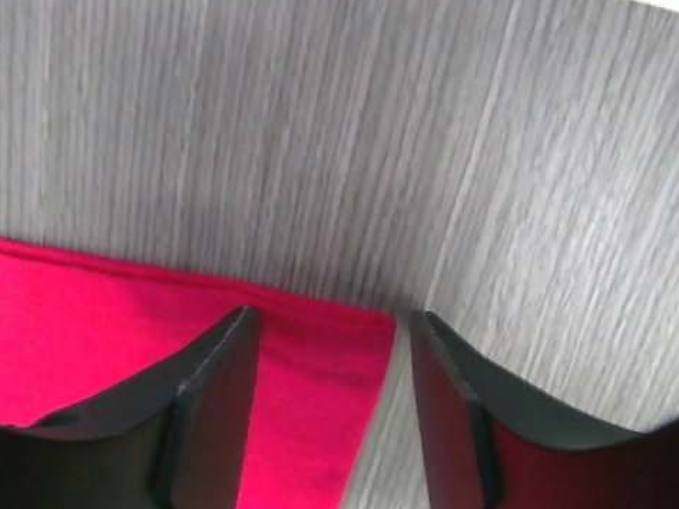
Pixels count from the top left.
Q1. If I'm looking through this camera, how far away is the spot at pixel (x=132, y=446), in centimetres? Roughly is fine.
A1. The camera is 6 centimetres from the spot at pixel (x=132, y=446).

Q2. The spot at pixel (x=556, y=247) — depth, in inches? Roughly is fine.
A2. It's about 6 inches away.

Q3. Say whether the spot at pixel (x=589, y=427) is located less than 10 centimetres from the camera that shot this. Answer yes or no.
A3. Yes

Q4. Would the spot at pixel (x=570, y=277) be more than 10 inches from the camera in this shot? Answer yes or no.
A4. No

